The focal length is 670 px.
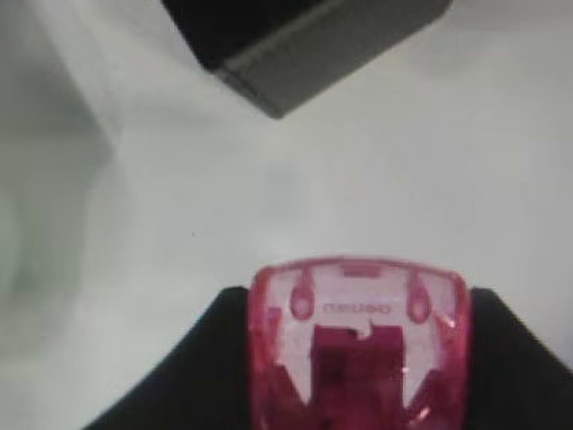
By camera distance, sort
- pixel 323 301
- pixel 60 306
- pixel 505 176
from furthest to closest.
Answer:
pixel 60 306, pixel 505 176, pixel 323 301

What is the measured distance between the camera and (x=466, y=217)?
0.229 m

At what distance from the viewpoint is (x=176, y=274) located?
9.51 inches

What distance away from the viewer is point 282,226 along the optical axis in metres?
0.236

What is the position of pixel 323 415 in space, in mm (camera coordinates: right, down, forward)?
(6, 32, 109)

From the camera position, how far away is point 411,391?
0.349ft

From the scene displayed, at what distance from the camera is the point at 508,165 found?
0.743 ft

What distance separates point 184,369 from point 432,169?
155mm

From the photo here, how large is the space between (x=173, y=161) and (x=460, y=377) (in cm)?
15.5

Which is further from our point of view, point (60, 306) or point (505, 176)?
point (60, 306)

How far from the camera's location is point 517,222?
0.746 ft

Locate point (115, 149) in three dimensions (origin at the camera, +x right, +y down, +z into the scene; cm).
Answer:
(-6.0, -2.3, 24.1)

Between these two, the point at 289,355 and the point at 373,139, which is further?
the point at 373,139

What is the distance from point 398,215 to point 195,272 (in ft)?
0.242

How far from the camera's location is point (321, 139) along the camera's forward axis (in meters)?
0.233

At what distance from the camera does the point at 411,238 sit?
23.2 cm

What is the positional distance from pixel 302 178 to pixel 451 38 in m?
0.071
